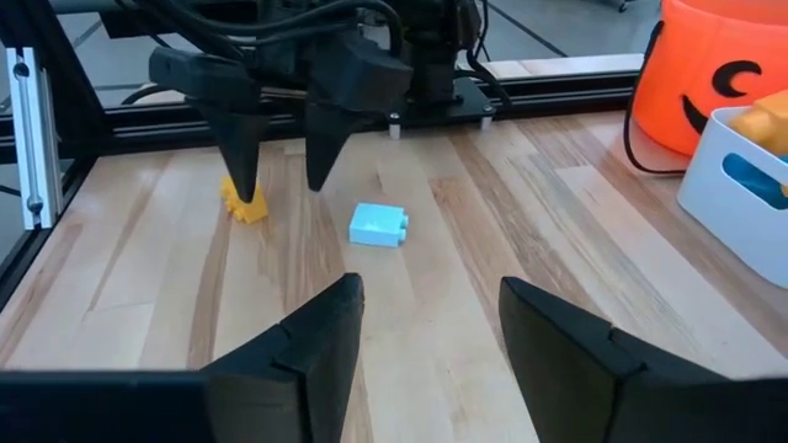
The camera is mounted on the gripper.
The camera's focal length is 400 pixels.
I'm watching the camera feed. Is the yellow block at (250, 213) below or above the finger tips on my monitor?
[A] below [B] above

B

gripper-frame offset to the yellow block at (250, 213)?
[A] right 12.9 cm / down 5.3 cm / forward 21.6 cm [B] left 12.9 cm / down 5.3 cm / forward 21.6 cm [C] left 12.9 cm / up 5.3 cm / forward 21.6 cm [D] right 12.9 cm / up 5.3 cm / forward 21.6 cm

B

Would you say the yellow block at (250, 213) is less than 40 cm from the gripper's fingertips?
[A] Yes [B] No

A

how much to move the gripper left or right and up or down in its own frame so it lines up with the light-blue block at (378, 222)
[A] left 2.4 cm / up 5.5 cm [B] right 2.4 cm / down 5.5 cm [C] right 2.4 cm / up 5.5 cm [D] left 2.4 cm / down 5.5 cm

D

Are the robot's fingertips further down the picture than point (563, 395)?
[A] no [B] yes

A

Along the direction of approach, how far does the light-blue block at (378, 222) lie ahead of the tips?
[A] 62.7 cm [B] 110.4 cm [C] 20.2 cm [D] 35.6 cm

C

